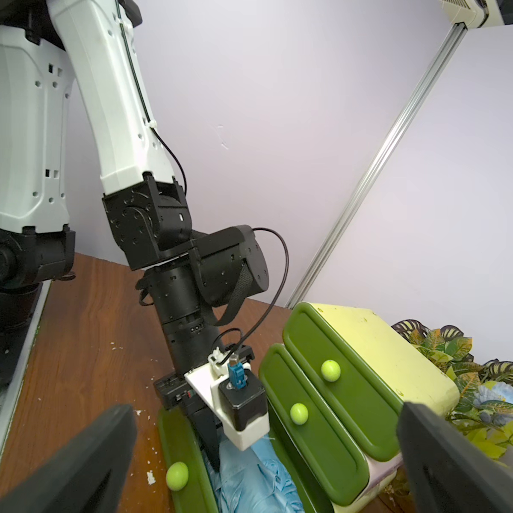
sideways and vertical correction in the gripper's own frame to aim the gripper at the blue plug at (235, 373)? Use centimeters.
1.7 centimeters left, then 10.0 centimeters down
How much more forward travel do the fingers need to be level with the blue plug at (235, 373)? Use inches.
4.4 inches
